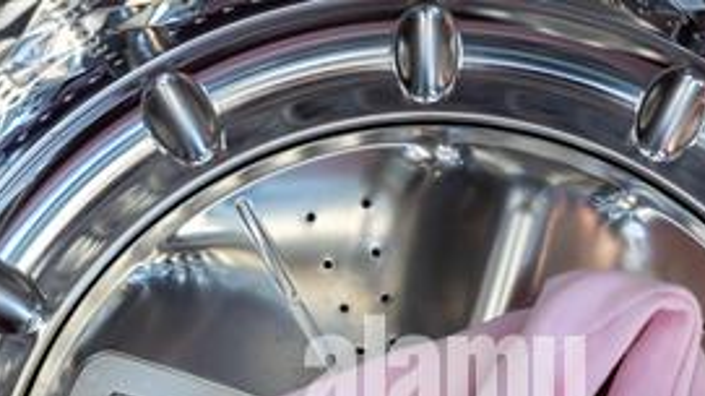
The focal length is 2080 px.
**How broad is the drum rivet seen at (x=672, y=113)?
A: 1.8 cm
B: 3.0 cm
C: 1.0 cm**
B

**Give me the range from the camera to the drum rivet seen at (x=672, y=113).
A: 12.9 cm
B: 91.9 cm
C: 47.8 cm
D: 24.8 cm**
B

